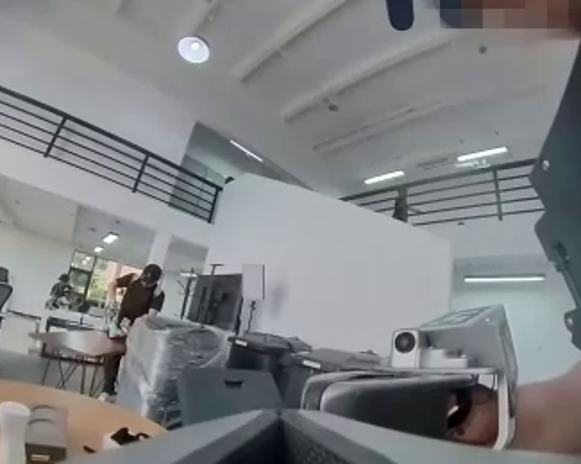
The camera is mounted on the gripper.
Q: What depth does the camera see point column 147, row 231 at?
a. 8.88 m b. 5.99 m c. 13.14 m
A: b
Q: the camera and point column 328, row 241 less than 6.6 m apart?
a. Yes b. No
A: a
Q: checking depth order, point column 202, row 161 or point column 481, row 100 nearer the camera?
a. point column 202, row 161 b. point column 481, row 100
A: b
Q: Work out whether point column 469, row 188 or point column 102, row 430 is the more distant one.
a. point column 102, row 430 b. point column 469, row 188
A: b
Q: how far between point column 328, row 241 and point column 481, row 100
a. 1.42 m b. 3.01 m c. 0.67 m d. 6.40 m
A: d
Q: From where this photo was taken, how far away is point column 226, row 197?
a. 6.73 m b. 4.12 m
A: a
